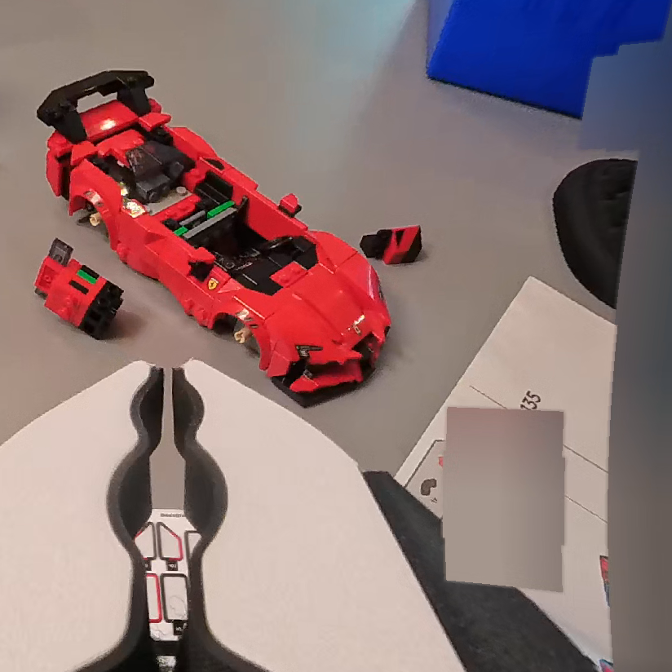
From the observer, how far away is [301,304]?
0.27 meters

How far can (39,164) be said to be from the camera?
0.31 m

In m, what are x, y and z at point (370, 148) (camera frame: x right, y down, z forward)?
(0.013, -0.105, 0.414)

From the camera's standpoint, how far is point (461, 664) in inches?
2.79

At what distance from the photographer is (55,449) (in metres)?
0.09

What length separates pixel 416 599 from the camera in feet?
0.26

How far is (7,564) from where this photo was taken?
0.07m

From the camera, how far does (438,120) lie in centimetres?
46.0

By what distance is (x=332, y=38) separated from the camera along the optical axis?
1.631ft

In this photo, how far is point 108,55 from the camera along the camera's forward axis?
0.40m
